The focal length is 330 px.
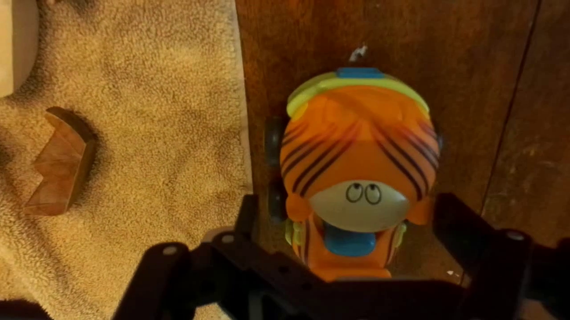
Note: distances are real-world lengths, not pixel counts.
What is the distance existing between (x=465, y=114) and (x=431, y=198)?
0.214ft

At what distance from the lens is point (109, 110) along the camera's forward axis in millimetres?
191

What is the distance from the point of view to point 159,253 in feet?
0.346

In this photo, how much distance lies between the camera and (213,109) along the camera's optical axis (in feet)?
0.622

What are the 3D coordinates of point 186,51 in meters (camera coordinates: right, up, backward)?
(-0.054, 0.060, -0.176)

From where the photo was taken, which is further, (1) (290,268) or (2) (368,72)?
(2) (368,72)

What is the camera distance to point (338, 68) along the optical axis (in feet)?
0.553

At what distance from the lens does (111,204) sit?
0.226 metres

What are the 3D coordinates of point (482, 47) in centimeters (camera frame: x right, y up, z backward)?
(10.2, 6.1, -17.1)

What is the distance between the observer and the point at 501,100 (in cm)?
18.5

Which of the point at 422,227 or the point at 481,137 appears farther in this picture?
the point at 422,227

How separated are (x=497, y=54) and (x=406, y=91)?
0.062 meters

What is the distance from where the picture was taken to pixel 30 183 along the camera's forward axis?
21.7cm

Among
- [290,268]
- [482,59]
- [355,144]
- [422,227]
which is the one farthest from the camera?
[422,227]

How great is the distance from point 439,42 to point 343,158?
0.086 metres

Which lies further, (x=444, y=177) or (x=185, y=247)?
(x=444, y=177)

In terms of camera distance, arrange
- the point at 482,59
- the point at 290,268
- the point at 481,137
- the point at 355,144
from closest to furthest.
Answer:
the point at 290,268, the point at 355,144, the point at 482,59, the point at 481,137

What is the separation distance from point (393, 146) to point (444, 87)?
67 mm

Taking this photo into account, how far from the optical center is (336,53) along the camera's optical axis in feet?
0.577

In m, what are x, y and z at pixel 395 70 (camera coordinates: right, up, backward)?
(0.059, 0.051, -0.180)

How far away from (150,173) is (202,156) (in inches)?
1.50

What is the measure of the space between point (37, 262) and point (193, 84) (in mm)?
185

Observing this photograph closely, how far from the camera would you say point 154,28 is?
168 millimetres
